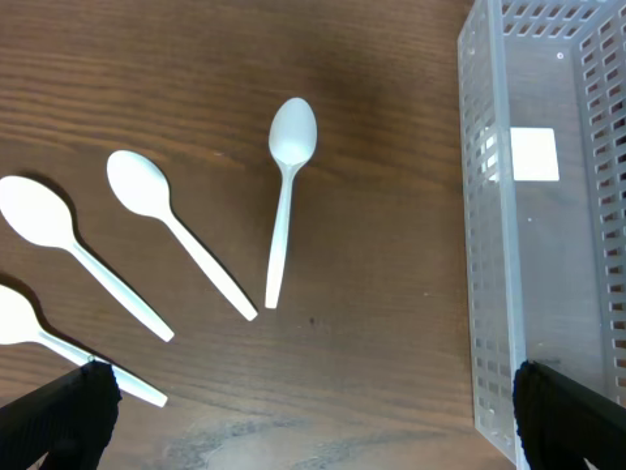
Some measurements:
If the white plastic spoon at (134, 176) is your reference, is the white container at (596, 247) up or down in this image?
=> Down
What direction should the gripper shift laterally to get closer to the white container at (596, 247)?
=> Right
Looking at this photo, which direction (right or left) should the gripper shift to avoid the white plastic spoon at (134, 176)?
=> Right
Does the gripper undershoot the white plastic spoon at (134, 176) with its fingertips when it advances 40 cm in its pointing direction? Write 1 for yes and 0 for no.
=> 0
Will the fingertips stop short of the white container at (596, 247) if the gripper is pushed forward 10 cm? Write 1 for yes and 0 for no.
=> 1
